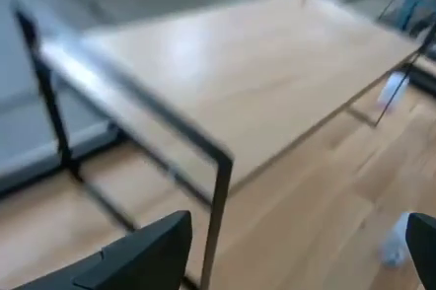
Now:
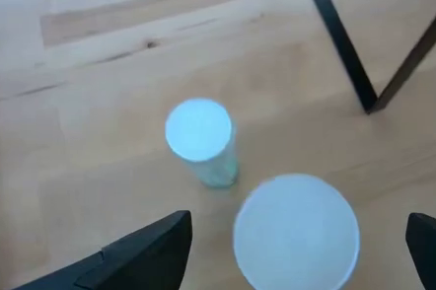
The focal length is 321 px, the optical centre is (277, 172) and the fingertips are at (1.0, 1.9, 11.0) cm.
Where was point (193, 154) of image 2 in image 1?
out of view
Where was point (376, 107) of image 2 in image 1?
out of view
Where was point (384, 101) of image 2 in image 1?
[204, 288]
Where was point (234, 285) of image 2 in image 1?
out of view
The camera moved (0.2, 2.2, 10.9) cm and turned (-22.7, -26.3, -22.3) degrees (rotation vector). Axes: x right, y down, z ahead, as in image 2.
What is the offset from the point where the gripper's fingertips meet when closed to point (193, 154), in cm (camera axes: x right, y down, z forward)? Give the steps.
Match in image 1: out of view, so can't triangulate
Depth ~ 13.0 cm
Right of the camera = (x - centre x) * depth / focal length = (193 - 277) * 13.0 / 321 = -3.4 cm
Down from the camera = (y - centre y) * depth / focal length = (154 - 172) * 13.0 / 321 = -0.7 cm
Offset = (right, down, depth) - fingertips = (-3.4, -0.7, 13.0) - (1.0, 1.9, 11.0) = (-4.4, -2.6, 2.0) cm
Would the fingertips close on that exact spot? no
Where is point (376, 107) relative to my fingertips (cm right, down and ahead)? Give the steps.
Match in image 1: out of view, so can't triangulate
Depth ~ 20.1 cm
Right of the camera = (x - centre x) * depth / focal length = (376 - 277) * 20.1 / 321 = 6.2 cm
Down from the camera = (y - centre y) * depth / focal length = (107 - 172) * 20.1 / 321 = -4.1 cm
Offset = (right, down, depth) - fingertips = (6.2, -4.1, 20.1) - (1.0, 1.9, 11.0) = (5.2, -6.0, 9.1) cm
Would the fingertips close on that exact spot? no
